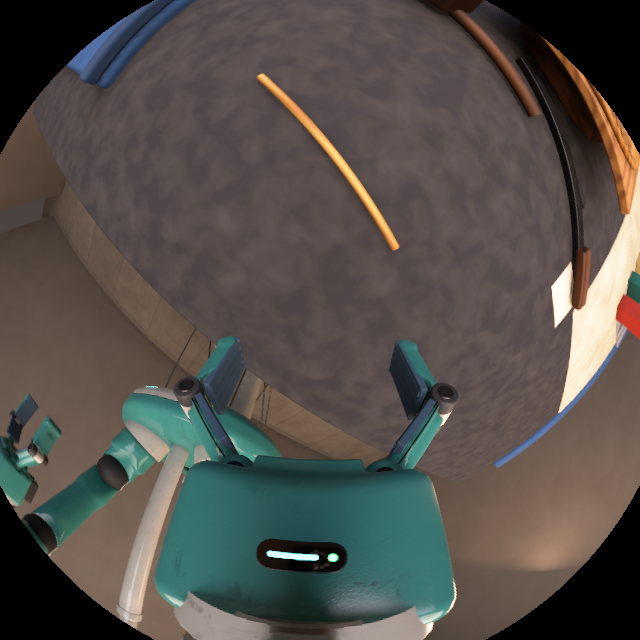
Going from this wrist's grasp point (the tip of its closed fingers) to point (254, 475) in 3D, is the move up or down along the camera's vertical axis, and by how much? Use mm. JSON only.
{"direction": "down", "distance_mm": 19}

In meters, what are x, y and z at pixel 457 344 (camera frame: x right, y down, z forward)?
(0.246, 0.044, 0.333)

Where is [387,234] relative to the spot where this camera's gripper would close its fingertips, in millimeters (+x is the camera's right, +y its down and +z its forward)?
(85, -127, 110)

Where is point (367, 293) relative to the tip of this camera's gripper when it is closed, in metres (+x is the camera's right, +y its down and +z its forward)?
(0.068, -0.058, 0.160)

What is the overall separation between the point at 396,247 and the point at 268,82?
28.1 cm

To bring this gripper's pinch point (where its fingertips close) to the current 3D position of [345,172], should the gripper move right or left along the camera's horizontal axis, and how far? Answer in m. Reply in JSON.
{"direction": "right", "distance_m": 0.032}

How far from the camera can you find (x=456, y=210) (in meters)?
0.231

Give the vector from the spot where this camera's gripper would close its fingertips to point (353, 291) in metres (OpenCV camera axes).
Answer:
(0.048, -0.061, 0.159)

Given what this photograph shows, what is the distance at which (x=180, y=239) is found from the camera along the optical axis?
25.8cm

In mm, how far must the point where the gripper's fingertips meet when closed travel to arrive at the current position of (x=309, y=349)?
209

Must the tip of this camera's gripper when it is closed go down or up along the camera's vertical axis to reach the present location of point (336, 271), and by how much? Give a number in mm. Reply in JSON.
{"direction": "up", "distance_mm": 86}

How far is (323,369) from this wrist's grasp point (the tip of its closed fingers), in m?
0.234

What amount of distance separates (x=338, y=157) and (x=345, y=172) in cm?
2.1

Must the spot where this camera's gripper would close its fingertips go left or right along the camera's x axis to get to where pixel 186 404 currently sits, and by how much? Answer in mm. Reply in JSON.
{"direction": "left", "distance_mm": 60}

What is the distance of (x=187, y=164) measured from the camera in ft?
0.674

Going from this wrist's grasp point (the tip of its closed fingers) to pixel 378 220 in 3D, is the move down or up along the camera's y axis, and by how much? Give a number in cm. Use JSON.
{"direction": "up", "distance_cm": 14.2}

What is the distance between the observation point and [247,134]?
19.3 cm

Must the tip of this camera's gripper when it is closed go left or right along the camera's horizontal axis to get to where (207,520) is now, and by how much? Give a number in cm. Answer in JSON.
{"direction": "left", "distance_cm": 2.4}

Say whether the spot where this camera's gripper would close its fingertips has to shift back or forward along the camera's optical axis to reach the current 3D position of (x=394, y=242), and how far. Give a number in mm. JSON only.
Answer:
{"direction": "forward", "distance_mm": 115}
